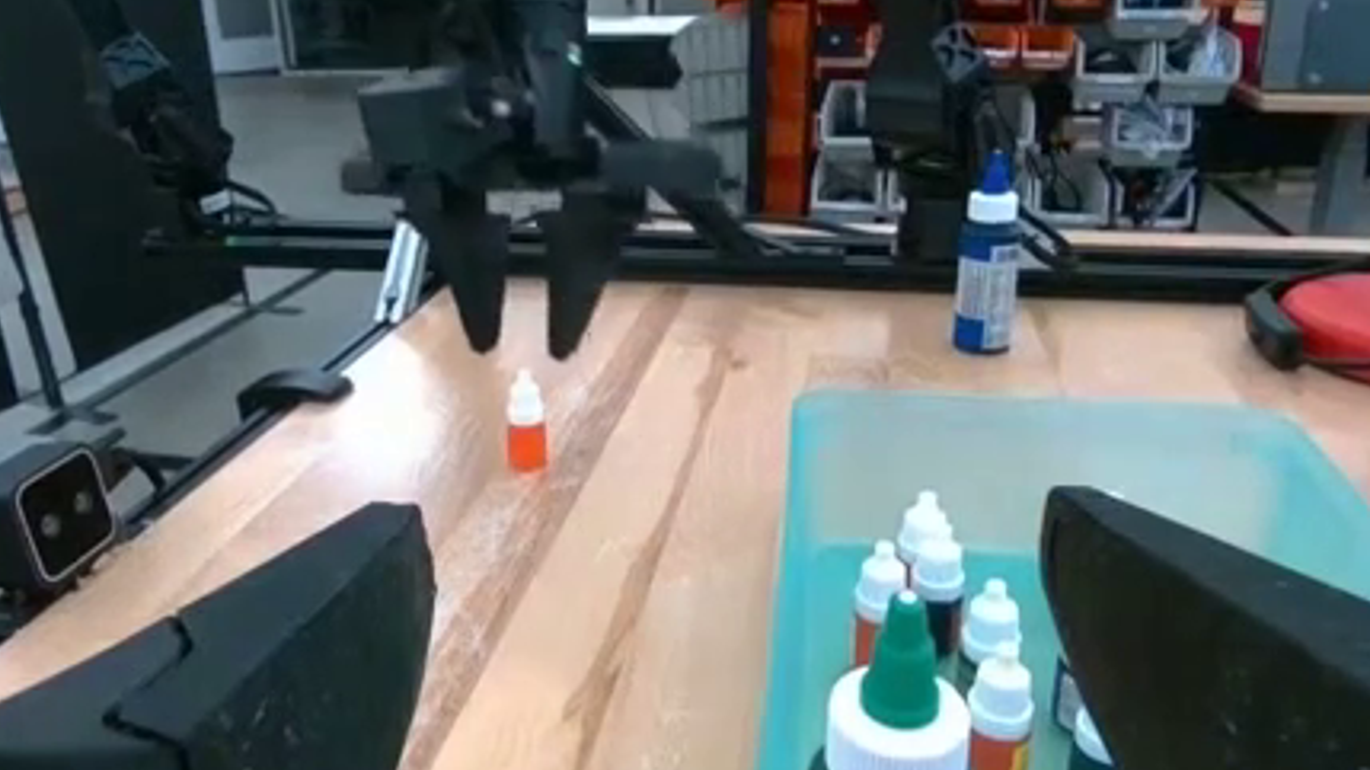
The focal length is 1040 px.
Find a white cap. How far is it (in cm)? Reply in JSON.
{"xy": [1004, 691], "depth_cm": 28.9}
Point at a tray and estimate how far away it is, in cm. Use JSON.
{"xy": [1208, 461], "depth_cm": 39.0}
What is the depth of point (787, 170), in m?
2.373
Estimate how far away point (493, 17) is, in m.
0.429
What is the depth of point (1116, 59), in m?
2.013
